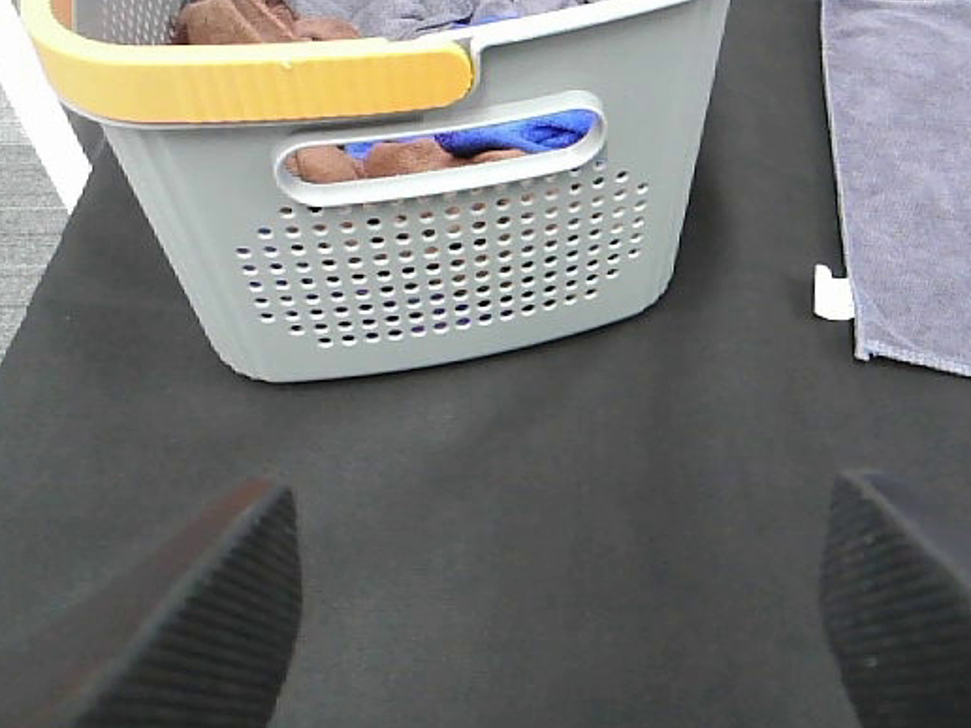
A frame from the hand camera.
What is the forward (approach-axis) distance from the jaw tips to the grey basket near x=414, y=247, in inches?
Roughly 10.1 in.
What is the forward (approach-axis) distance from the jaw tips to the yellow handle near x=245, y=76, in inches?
Roughly 7.8 in.
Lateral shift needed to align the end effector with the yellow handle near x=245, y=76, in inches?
3.8 in to the left.
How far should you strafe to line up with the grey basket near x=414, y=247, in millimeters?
55 mm to the left.
